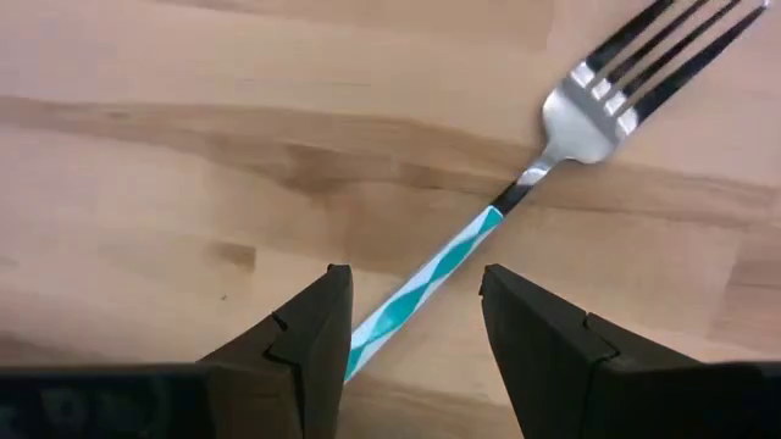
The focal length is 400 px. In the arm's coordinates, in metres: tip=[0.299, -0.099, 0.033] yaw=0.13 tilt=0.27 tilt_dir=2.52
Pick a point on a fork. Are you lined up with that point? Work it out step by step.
Fork: pixel (452, 264)
Where the gripper would land: (437, 254)
Error right in the image ~ 0.006 m
Error up in the image ~ -0.003 m
Image right, in the arm's axes = (cos(yaw), sin(yaw)) = (cos(0.13), sin(0.13)) = (0.992, 0.130)
Image up, in the arm's axes = (-sin(yaw), cos(yaw)) = (-0.130, 0.992)
Move = error right * image right + error up * image up = 0.006 * (0.992, 0.130) + (-0.003) * (-0.130, 0.992) = (0.006, -0.002) m
Target = tip + move = (0.299, -0.099) + (0.006, -0.002) = (0.305, -0.101) m
Length of the move = sqrt(0.006**2 + (-0.002)**2) = 0.006 m
Lined up (within 0.02 m)? 0.006 < 0.02, so yes
